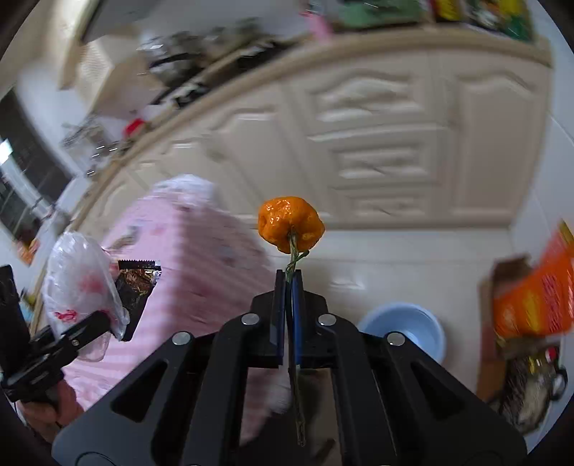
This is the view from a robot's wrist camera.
Q: What's the range from the camera to the spot at pixel x=437, y=168 in centimetres? Round it. Just the number.
A: 58
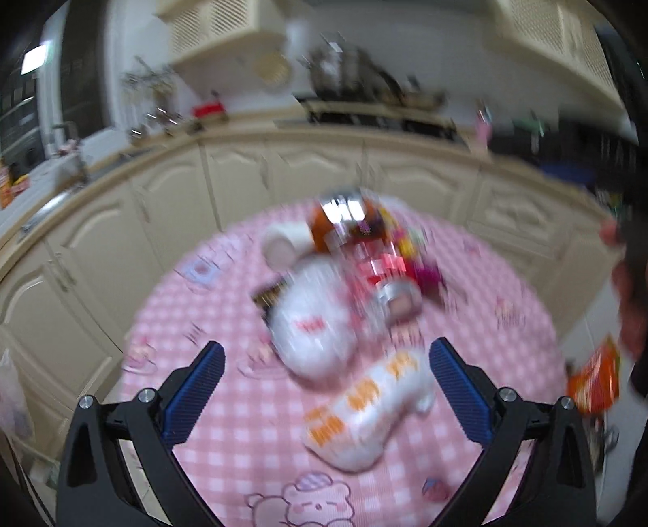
Q: What's the range from the camera to the spot at pixel x=421, y=193 in centimetres? Round it. Just the number.
A: 80
